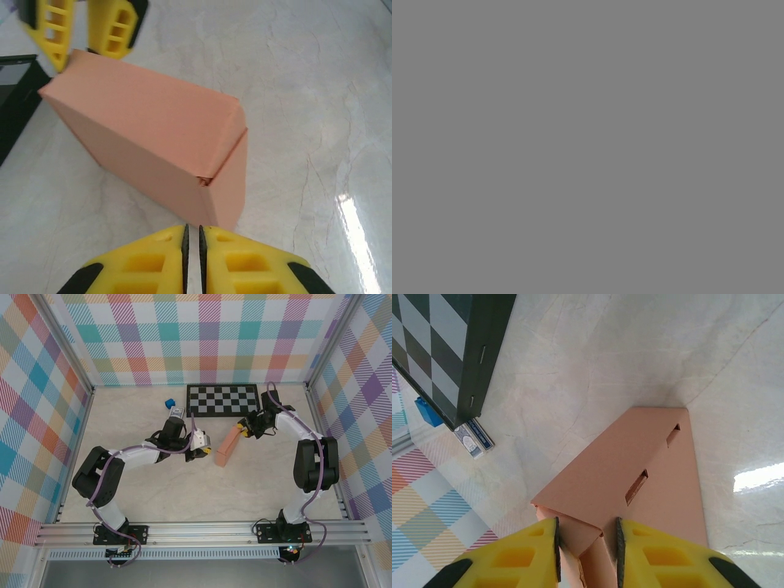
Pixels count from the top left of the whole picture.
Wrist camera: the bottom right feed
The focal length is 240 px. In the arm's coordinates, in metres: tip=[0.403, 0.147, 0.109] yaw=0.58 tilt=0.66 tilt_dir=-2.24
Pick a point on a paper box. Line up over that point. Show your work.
Paper box: at (637, 471)
Going straight down, the gripper lands at: (588, 532)
Offset right in the image ≈ 0.003 m
Offset up in the image ≈ 0.008 m
Image right, in the arm's axes = (cos(yaw), sin(yaw)) = (cos(0.58), sin(0.58)) = (0.836, 0.548)
Image up, in the arm's axes = (-sin(yaw), cos(yaw)) = (-0.548, 0.836)
Move = offset right * image right + offset up * image up = 0.003 * (0.836, 0.548) + 0.008 * (-0.548, 0.836) = (-0.002, 0.008) m
New position = tip + move = (0.403, 0.147) + (-0.002, 0.008) = (0.401, 0.155) m
Length of the move = sqrt((-0.002)^2 + 0.008^2) = 0.008 m
Already lined up (within 0.02 m)? 0.008 < 0.02, so yes
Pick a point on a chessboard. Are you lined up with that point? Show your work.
Chessboard: at (441, 343)
Going straight down, the gripper lands at: (588, 532)
Offset right in the image ≈ -0.193 m
Offset up in the image ≈ 0.030 m
Image right, in the arm's axes = (cos(yaw), sin(yaw)) = (cos(0.58), sin(0.58)) = (0.836, 0.548)
Image up, in the arm's axes = (-sin(yaw), cos(yaw)) = (-0.548, 0.836)
Move = offset right * image right + offset up * image up = -0.193 * (0.836, 0.548) + 0.030 * (-0.548, 0.836) = (-0.178, -0.081) m
New position = tip + move = (0.403, 0.147) + (-0.178, -0.081) = (0.225, 0.066) m
Length of the move = sqrt((-0.178)^2 + (-0.081)^2) = 0.196 m
Lined up (within 0.02 m)? 0.196 >= 0.02, so no
